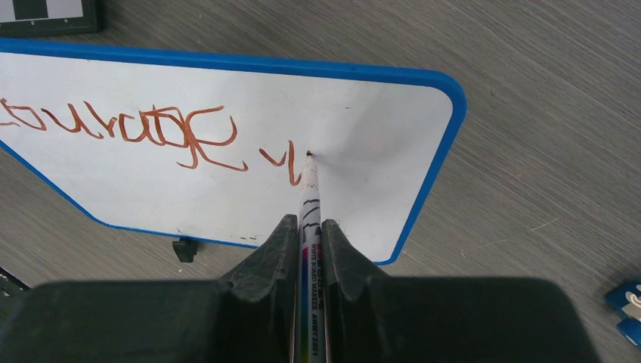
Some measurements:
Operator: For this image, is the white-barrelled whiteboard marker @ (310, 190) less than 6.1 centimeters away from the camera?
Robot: no
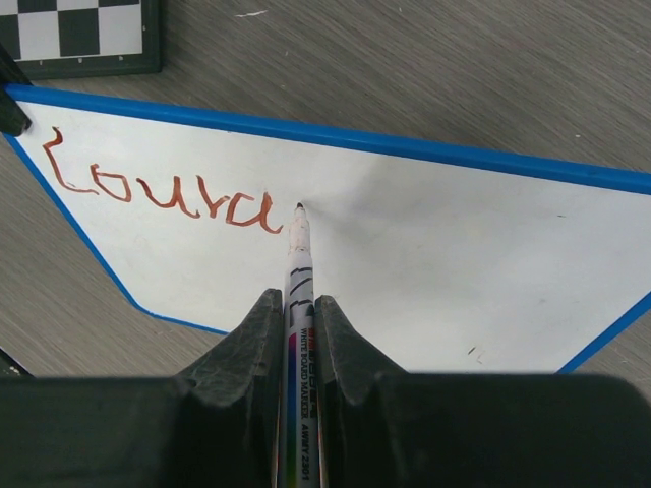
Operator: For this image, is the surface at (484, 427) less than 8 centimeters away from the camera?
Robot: yes
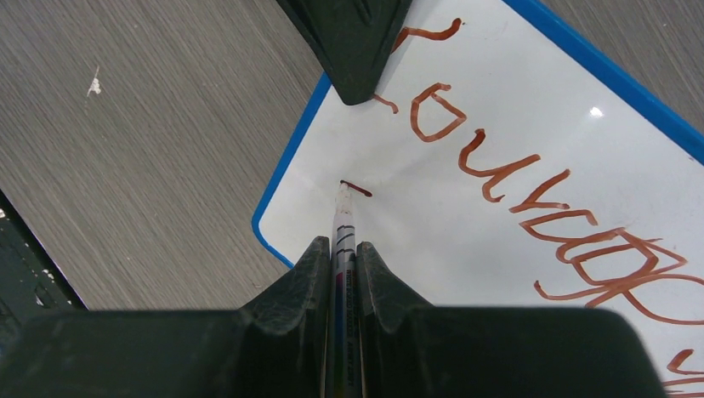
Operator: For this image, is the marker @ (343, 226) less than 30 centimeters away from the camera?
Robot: yes
